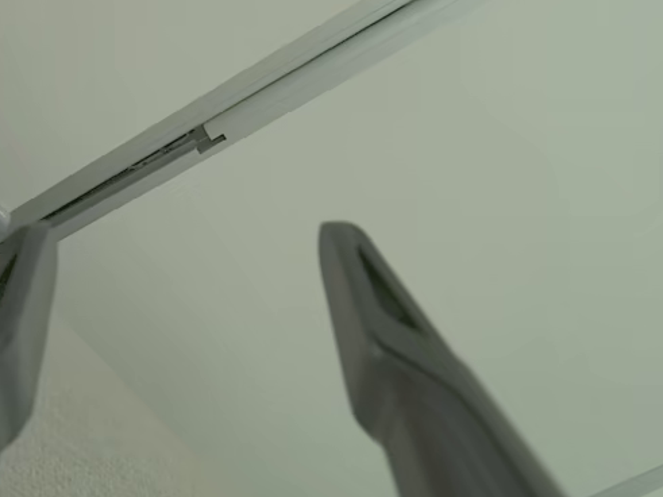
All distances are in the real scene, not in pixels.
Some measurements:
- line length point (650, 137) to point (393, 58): 37.2 centimeters.
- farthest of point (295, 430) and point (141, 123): Point (295, 430).
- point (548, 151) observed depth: 88.5 centimeters.
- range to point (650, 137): 91.3 centimeters.
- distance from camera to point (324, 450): 110.4 centimeters.
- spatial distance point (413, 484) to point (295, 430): 101.8 centimeters.
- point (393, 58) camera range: 75.4 centimeters.
